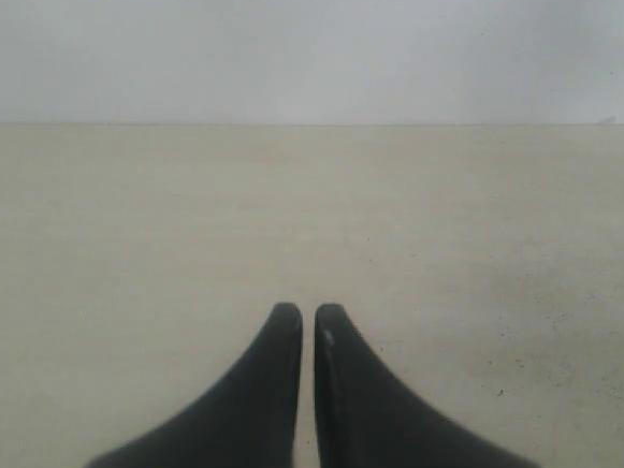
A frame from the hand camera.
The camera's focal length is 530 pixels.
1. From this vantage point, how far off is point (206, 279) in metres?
0.433 metres
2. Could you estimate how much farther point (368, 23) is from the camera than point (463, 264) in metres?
0.158 metres
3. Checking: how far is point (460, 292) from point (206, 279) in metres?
0.202 metres
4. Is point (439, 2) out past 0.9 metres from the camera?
no
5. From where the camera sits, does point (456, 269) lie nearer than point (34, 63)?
yes
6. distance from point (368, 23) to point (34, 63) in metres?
0.401 metres
